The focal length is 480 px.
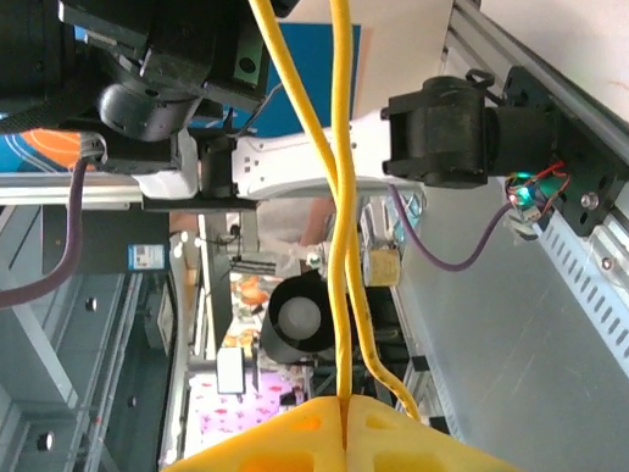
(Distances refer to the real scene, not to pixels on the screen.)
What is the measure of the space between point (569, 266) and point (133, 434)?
534.5 centimetres

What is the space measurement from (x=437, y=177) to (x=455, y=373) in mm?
389

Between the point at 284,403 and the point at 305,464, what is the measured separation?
4063mm

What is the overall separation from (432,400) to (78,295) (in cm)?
513.1

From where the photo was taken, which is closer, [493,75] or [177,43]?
[177,43]

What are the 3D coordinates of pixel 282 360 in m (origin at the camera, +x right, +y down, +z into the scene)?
(-0.051, 0.199, 0.765)

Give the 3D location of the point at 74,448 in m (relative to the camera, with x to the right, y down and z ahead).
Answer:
(-2.117, 1.877, 4.252)

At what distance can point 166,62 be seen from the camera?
0.501 feet

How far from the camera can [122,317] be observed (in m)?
5.211

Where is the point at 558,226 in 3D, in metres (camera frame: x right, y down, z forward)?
(0.221, -0.009, 0.421)

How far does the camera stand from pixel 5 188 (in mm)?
738

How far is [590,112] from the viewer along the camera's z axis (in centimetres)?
37.6

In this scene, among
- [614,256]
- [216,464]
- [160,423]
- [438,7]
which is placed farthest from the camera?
[160,423]

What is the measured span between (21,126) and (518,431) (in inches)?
20.33

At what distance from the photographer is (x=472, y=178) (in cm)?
39.2

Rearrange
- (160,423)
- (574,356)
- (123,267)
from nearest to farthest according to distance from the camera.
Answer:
(574,356) < (123,267) < (160,423)

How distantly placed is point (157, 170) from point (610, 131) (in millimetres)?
329

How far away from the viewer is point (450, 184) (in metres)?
0.403

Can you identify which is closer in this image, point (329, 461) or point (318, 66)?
point (329, 461)

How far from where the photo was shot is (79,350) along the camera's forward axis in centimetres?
479.0

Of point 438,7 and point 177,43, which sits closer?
point 177,43

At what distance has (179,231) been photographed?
3.070 ft

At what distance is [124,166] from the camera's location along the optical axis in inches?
11.56
